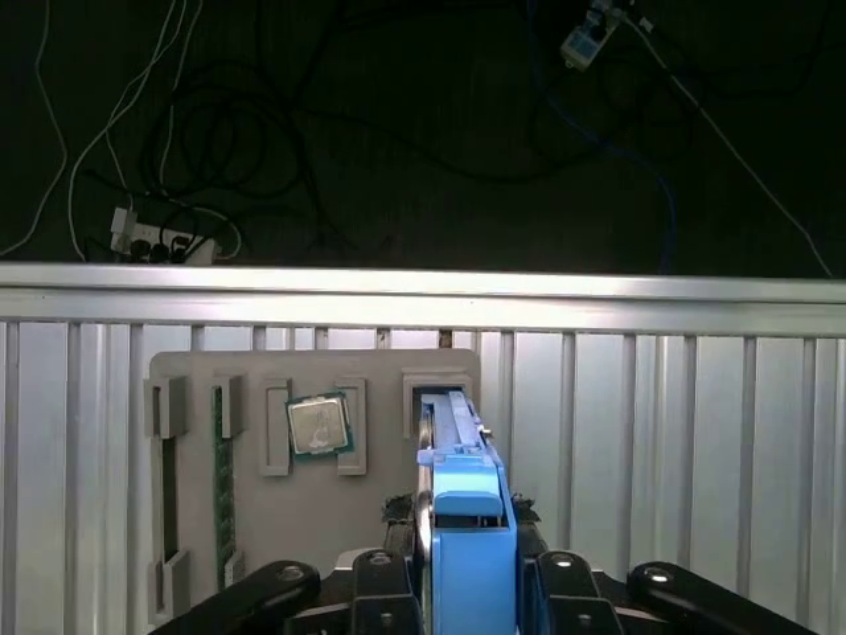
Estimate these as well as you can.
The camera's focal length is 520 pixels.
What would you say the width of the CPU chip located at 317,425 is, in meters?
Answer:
0.035 meters.
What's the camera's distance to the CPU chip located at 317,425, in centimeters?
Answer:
31.3 centimeters.
